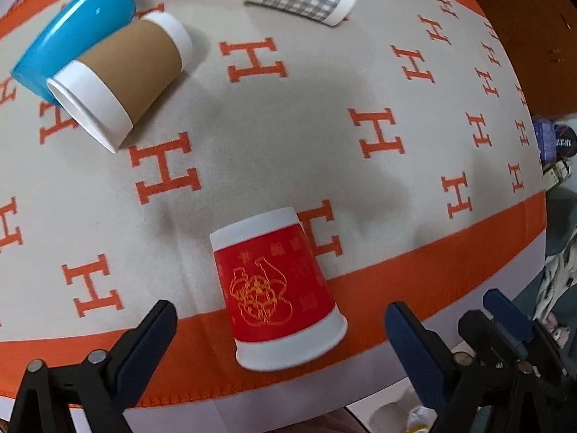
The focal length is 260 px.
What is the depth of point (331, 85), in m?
0.18
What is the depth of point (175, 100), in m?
0.16
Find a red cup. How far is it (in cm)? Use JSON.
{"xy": [284, 315], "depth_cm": 12.0}
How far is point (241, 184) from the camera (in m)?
0.17
